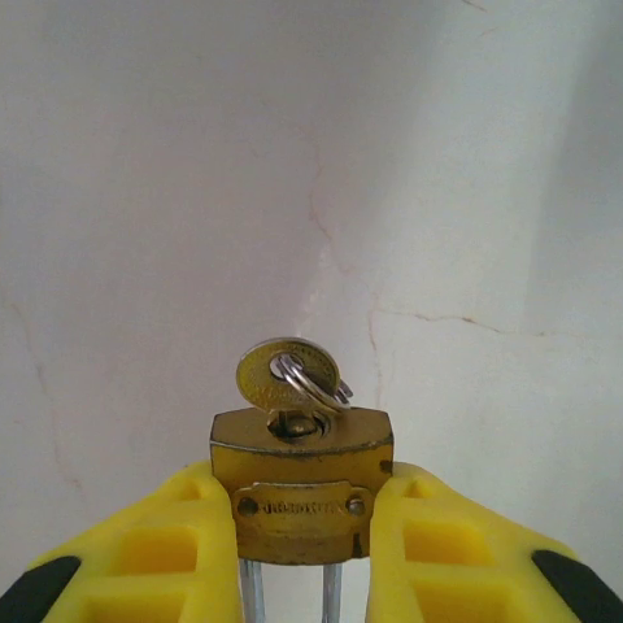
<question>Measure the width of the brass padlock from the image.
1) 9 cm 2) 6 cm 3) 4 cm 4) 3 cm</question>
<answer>4</answer>
